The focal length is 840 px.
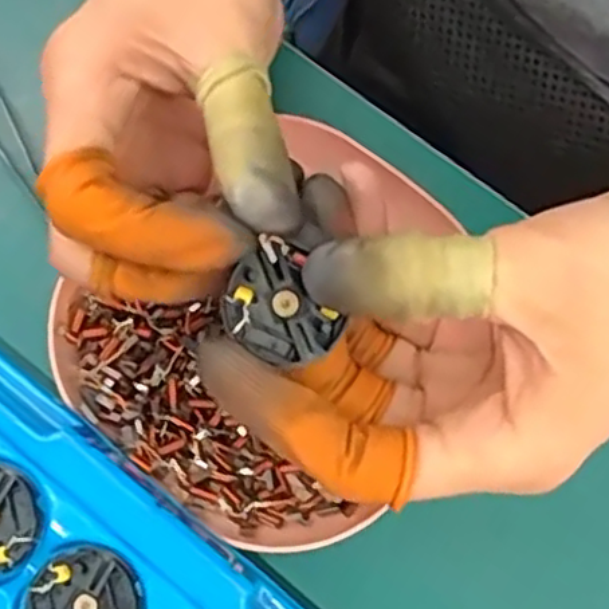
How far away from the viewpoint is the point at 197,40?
0.718 feet

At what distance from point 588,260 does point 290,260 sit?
69mm

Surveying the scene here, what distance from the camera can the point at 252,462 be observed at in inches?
11.05

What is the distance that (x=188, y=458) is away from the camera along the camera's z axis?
0.901 ft

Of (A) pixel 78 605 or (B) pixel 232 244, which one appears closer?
(B) pixel 232 244

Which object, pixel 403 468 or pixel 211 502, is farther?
pixel 211 502

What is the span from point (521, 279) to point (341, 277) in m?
0.040

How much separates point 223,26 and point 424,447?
12.0 centimetres

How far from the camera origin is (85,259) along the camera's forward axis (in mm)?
222

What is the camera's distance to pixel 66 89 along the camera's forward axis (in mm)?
213

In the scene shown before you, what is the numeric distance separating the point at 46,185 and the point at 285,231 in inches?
2.36

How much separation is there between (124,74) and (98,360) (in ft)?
0.318

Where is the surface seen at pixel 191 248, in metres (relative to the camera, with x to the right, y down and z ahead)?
(-0.027, -0.013, 0.201)

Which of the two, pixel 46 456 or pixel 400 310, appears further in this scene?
pixel 46 456

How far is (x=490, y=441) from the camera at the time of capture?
0.194 metres

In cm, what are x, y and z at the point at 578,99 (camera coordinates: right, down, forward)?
(11.0, -8.2, 34.0)

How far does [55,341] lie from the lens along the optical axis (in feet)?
0.887

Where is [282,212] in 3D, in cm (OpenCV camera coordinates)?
(-0.6, -2.3, 20.6)

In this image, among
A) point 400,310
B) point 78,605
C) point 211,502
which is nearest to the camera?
point 400,310

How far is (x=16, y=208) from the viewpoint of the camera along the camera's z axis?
0.309 meters

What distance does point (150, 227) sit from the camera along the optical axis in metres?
0.200

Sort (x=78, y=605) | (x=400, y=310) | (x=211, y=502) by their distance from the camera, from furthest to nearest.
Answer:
(x=211, y=502) → (x=78, y=605) → (x=400, y=310)

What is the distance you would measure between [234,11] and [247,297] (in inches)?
3.06
